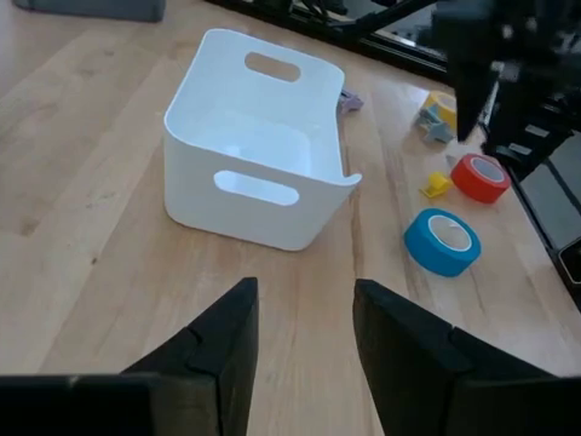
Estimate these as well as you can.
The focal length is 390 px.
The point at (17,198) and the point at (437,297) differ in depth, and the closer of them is the point at (17,198).
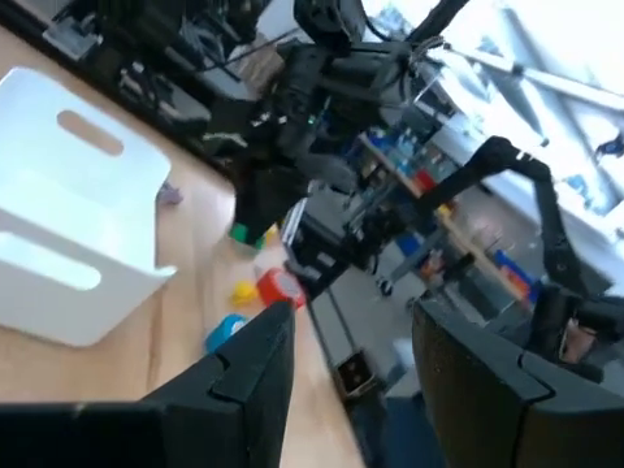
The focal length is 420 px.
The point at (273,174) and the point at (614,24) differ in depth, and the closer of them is the point at (273,174).
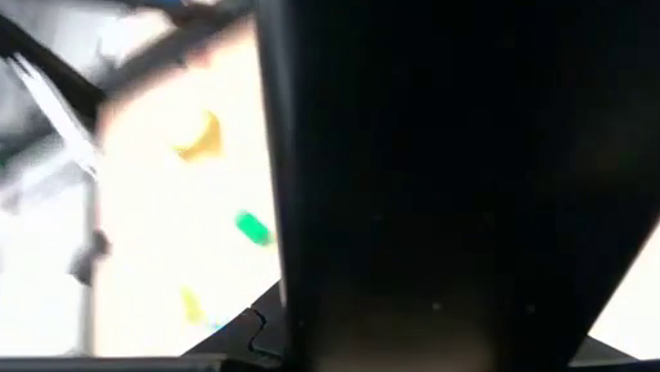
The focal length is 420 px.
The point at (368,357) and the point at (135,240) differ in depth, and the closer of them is the point at (368,357).
